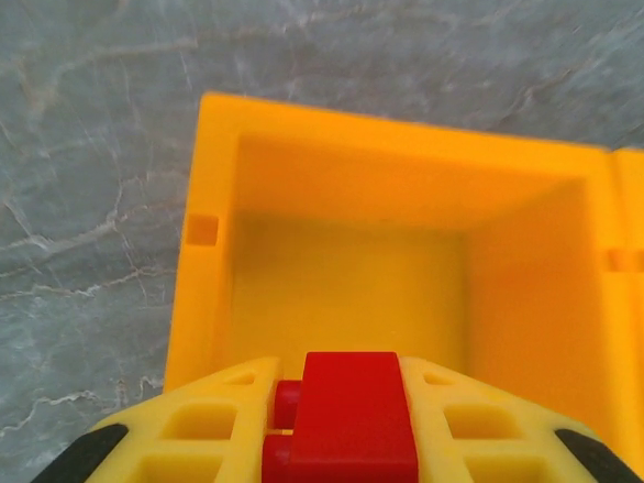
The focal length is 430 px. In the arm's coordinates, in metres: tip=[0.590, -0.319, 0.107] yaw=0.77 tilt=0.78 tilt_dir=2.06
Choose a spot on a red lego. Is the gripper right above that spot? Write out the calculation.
Red lego: at (350, 423)
Spot straight below the gripper: (338, 380)
Error right in the image ≈ -0.004 m
Error up in the image ≈ -0.004 m
Image right, in the arm's axes = (cos(yaw), sin(yaw)) = (cos(0.77), sin(0.77)) = (0.718, 0.696)
Image up, in the arm's axes = (-sin(yaw), cos(yaw)) = (-0.696, 0.718)
Move = error right × image right + error up × image up = -0.004 × (0.718, 0.696) + (-0.004) × (-0.696, 0.718) = (0.000, -0.006) m
New position = tip + move = (0.590, -0.319) + (0.000, -0.006) = (0.590, -0.325) m
Distance to move = √(0.000² + (-0.006)²) = 0.006 m
Lined up (within 0.02 m)? 0.006 < 0.02, so yes
